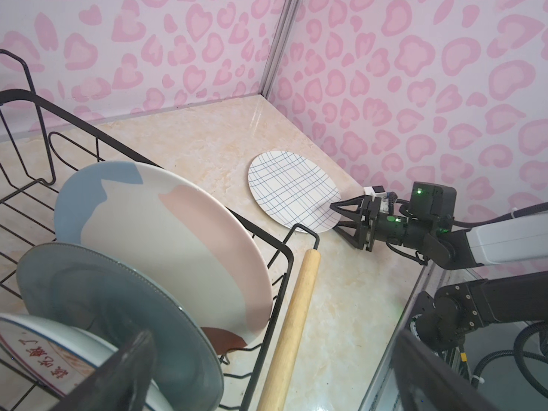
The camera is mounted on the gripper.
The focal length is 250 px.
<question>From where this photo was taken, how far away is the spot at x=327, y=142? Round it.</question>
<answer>0.85 m</answer>
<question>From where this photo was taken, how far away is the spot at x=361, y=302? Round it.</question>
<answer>0.51 m</answer>
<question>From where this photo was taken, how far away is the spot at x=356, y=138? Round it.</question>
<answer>0.78 m</answer>
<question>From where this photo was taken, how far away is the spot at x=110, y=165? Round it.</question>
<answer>0.22 m</answer>
